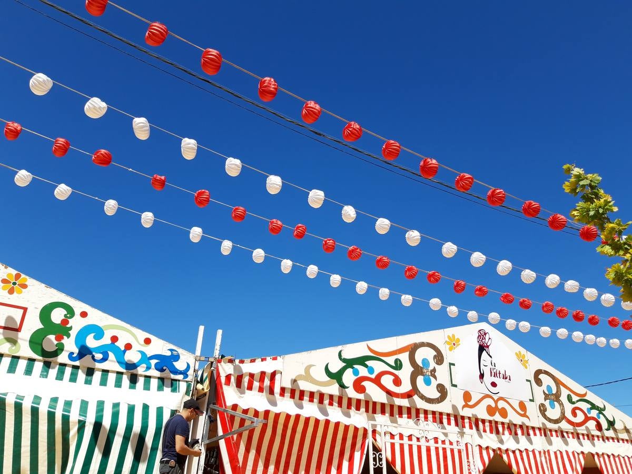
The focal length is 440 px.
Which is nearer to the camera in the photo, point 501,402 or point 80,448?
point 80,448

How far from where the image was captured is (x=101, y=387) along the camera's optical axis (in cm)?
666

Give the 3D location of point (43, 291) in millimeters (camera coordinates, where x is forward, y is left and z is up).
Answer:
(6754, 4139, -828)

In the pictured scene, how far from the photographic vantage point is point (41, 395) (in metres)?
6.21

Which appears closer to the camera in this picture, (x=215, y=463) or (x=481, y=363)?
(x=215, y=463)

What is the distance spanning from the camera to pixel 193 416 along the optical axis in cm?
588

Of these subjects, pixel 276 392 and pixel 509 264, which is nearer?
pixel 276 392

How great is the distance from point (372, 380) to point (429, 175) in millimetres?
4094

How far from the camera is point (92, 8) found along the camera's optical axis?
5.12 m

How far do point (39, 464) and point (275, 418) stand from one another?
341 cm

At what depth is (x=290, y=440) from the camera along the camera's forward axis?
7.57 metres

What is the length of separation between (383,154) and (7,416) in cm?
635

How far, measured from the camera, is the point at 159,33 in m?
5.42

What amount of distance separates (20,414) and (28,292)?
1.74m

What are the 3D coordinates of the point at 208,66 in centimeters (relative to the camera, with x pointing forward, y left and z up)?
(571, 138, 219)

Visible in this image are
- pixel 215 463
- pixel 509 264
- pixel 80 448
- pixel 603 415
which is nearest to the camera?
pixel 80 448

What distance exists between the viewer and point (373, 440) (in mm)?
8180

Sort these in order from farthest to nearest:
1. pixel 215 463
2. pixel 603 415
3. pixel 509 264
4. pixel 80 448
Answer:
pixel 603 415
pixel 509 264
pixel 215 463
pixel 80 448

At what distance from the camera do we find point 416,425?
28.4ft

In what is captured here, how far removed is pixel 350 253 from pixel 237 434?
3.80 m

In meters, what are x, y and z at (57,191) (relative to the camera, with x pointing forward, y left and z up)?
(7.04, 4.09, 0.71)

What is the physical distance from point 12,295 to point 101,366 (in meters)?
1.65

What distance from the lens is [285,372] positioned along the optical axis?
7910 millimetres
